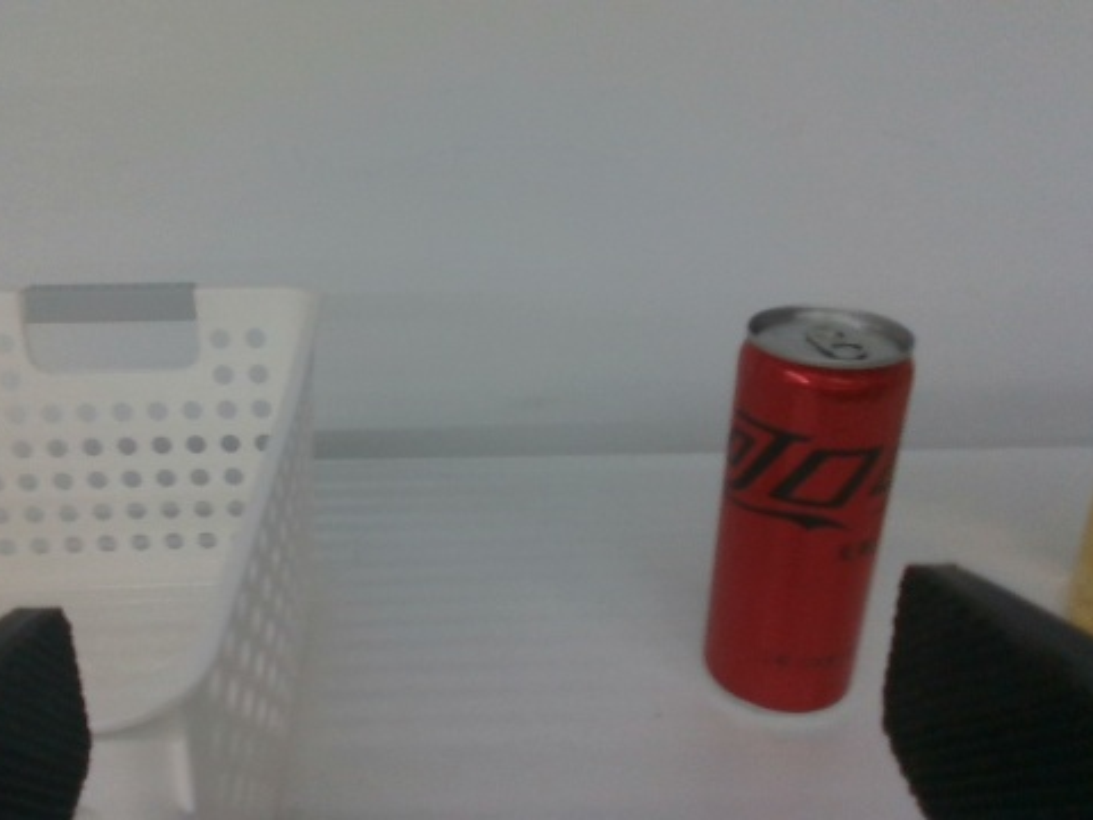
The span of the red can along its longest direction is fifteen centimetres.
